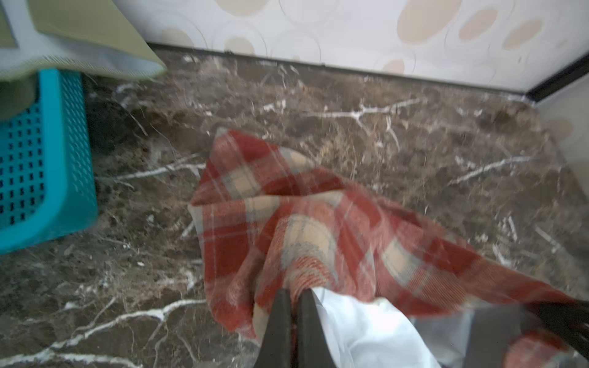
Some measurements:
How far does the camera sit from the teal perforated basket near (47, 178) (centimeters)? Somewhere near 15.7 centimeters.
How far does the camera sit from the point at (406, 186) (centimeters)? Somewhere near 35.0 centimeters.
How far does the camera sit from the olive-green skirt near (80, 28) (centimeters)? Somewhere near 19.9 centimeters.
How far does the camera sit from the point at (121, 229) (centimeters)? Somewhere near 24.8 centimeters.
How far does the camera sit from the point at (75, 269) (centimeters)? Somewhere near 22.6 centimeters.
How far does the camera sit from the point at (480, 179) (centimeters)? Somewhere near 38.9 centimeters.
